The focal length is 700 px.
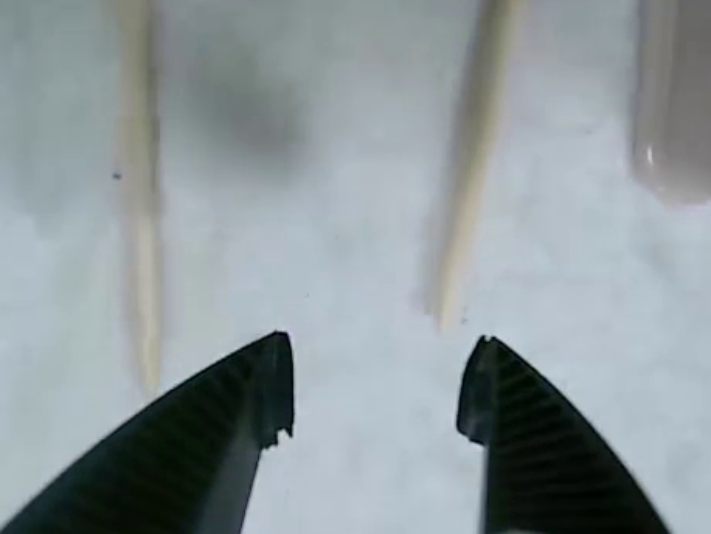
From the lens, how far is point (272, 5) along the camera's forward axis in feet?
0.467

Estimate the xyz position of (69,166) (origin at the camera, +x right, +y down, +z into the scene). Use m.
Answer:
(-0.059, -0.021, 0.142)

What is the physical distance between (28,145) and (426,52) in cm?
8.7

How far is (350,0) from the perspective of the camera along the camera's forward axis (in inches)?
5.76

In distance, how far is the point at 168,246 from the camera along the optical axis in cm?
15.5

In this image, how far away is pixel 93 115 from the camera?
5.51 inches

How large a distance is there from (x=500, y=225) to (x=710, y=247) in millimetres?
65

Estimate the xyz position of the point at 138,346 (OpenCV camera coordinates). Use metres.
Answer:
(-0.051, 0.019, 0.162)

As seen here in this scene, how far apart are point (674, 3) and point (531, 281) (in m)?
0.073

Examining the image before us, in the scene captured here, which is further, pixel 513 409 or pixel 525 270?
pixel 525 270

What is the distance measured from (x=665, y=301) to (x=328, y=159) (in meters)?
0.108

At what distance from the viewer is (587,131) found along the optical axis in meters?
0.174

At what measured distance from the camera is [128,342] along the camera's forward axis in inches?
6.35

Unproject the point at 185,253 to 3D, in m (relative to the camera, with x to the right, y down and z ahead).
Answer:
(-0.039, -0.003, 0.157)

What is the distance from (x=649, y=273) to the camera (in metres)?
0.196

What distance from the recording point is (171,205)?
0.499ft

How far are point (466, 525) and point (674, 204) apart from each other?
0.109 m

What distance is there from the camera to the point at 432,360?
18.7cm

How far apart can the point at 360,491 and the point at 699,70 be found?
0.135 m

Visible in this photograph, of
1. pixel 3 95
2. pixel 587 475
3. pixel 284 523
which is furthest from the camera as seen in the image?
pixel 284 523

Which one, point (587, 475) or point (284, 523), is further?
point (284, 523)

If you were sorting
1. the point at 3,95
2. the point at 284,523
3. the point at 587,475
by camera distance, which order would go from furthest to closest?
the point at 284,523, the point at 3,95, the point at 587,475
